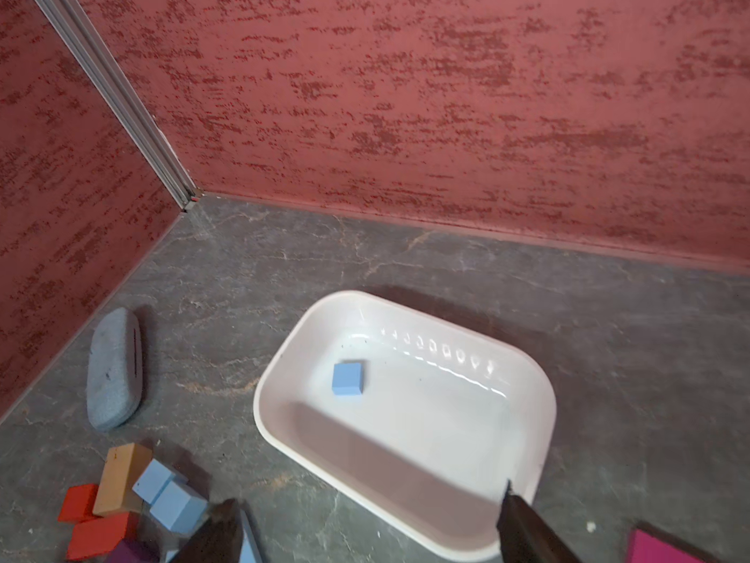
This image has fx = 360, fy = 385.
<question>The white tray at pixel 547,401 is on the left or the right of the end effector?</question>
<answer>right</answer>
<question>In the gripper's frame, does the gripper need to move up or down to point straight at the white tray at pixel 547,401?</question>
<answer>down</answer>
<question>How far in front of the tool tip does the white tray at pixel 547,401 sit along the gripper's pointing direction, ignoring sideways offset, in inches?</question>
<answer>6.6 inches</answer>
